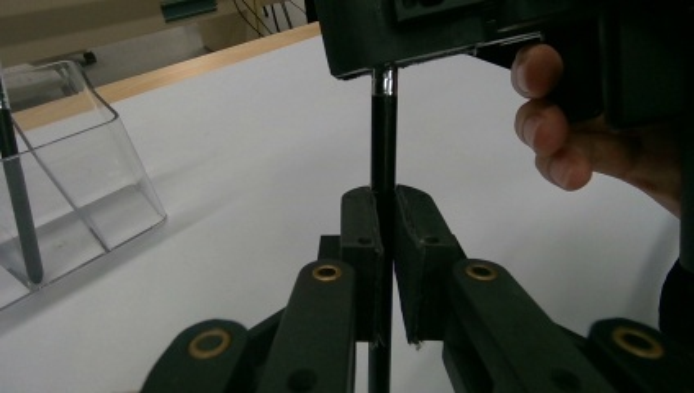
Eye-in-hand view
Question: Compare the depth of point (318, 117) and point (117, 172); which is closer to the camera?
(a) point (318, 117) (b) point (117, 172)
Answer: b

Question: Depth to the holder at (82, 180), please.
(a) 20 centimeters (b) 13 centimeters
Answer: a

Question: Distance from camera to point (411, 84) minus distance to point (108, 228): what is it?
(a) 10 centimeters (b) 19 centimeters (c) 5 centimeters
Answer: b

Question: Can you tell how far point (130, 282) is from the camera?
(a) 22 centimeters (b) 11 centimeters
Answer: a

